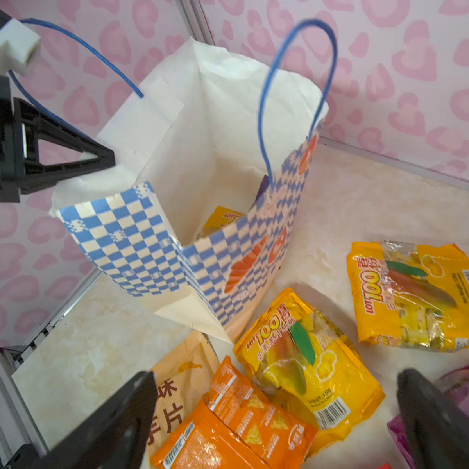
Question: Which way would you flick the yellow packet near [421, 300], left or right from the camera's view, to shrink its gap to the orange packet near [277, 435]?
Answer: left

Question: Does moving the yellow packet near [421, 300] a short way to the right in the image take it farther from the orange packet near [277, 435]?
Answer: yes

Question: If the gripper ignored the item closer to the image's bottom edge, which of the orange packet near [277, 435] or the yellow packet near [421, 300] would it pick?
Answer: the yellow packet

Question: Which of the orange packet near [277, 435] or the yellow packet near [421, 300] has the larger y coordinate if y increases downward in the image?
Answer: the orange packet

